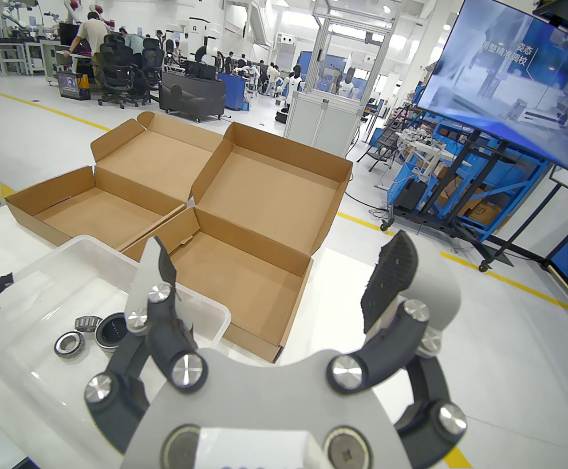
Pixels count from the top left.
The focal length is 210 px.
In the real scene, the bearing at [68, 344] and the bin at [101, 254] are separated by 0.14 m, point to point.
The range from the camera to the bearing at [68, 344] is 0.29 m.
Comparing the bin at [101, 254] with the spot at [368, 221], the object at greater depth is the spot at [368, 221].
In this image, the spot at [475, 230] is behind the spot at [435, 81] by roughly 0.70 m.
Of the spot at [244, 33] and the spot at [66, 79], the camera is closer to the spot at [66, 79].
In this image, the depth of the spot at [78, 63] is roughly 2.68 m.
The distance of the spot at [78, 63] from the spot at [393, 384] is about 4.55 m.
